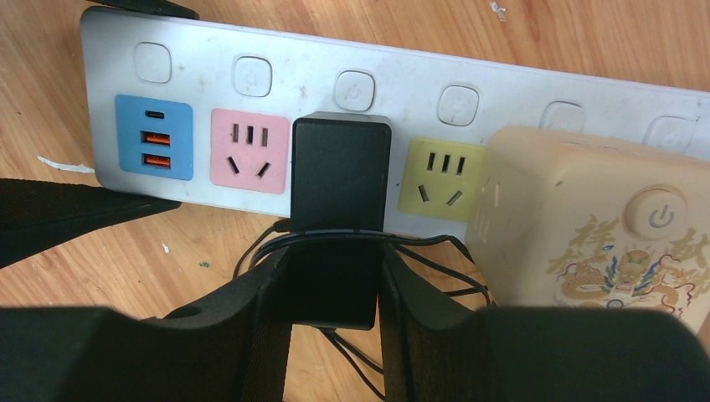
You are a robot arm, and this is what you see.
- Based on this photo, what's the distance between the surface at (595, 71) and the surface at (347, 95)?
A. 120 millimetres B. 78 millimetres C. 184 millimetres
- A
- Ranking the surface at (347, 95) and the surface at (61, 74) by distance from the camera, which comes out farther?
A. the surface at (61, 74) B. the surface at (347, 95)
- A
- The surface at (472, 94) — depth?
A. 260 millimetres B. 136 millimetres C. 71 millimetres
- B
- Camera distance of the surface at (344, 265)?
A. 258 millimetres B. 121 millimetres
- B
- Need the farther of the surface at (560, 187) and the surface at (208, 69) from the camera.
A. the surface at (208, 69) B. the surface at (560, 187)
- A
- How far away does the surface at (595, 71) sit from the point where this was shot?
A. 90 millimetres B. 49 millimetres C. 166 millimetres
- C
